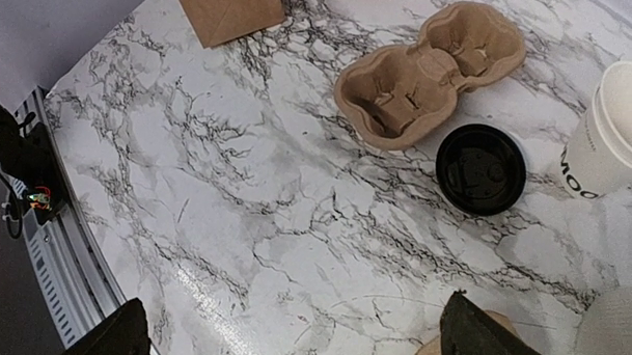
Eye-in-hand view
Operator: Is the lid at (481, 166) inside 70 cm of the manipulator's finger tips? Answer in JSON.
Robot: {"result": true}
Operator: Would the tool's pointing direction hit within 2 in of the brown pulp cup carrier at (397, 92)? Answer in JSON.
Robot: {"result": false}
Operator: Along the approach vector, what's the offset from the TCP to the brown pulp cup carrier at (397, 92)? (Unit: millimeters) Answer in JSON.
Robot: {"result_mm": 294}
